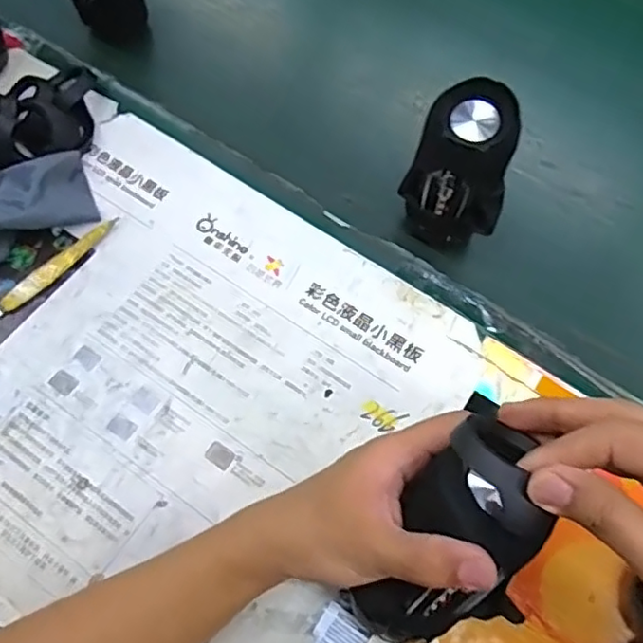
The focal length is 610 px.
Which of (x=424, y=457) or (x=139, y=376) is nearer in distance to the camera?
(x=424, y=457)

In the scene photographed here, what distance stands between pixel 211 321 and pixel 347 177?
511 mm

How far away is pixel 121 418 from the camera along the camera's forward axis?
460 mm

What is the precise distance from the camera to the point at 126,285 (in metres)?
0.505

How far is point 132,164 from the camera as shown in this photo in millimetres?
557

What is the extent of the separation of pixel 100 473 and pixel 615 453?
0.343 m

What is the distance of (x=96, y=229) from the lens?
0.523 meters

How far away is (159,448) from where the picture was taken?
0.451 m

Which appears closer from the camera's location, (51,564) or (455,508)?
(455,508)

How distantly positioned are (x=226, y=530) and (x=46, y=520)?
0.157 metres

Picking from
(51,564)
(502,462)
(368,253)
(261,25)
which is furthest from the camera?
(261,25)

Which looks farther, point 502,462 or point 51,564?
point 51,564

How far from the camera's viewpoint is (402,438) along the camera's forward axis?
342mm

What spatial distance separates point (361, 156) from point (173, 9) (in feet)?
1.241

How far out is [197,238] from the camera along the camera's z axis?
527 mm

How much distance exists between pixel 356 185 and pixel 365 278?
0.465m

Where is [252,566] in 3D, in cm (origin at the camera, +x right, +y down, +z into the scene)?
(-3.8, 13.5, 33.8)

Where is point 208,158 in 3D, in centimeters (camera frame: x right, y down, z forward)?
(-10.2, -14.7, 55.7)

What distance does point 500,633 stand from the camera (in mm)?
400

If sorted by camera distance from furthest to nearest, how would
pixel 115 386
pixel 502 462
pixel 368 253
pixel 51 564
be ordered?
pixel 368 253, pixel 115 386, pixel 51 564, pixel 502 462

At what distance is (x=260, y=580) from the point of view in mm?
342

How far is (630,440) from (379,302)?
267 mm

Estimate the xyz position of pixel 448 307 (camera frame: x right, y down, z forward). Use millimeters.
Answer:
(105, -11, 503)
